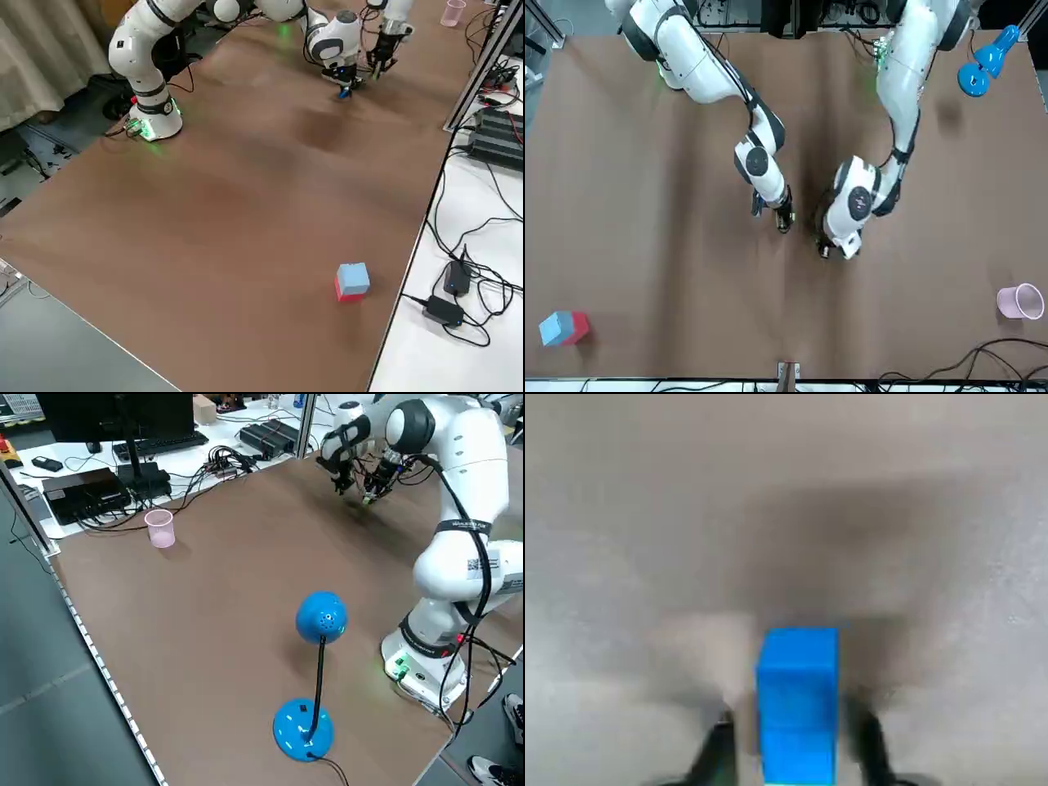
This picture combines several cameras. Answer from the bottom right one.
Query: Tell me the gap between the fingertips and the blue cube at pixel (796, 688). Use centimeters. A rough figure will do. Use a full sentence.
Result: Distance from the claw tips to the blue cube at pixel (796, 688) is estimated at 4 cm.
